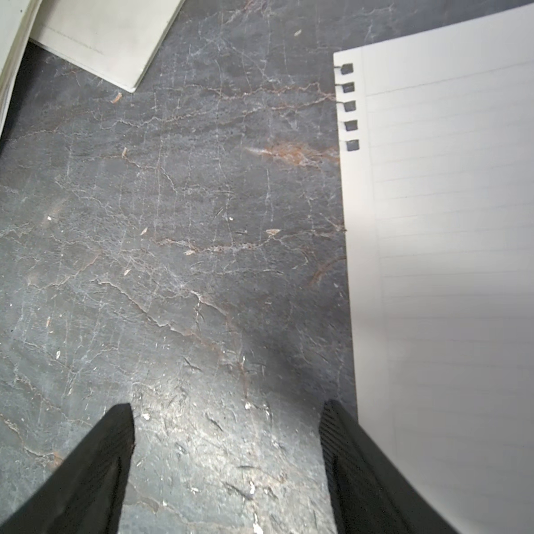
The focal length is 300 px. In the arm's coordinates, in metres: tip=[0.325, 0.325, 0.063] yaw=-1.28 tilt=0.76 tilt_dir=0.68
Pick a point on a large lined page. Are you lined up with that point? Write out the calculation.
Large lined page: at (500, 151)
Spot straight below the gripper: (262, 399)
Error right in the image ≈ 0.103 m
Error up in the image ≈ 0.097 m
Image right, in the arm's axes = (cos(yaw), sin(yaw)) = (cos(-1.28), sin(-1.28)) = (0.287, -0.958)
Image up, in the arm's axes = (-sin(yaw), cos(yaw)) = (0.958, 0.287)
Move = error right * image right + error up * image up = 0.103 * (0.287, -0.958) + 0.097 * (0.958, 0.287) = (0.122, -0.071) m
Target = tip + move = (0.325, 0.325) + (0.122, -0.071) = (0.447, 0.254) m
Length of the move = sqrt(0.122^2 + (-0.071)^2) = 0.141 m
Lined up (within 0.02 m)? 0.141 >= 0.02, so no
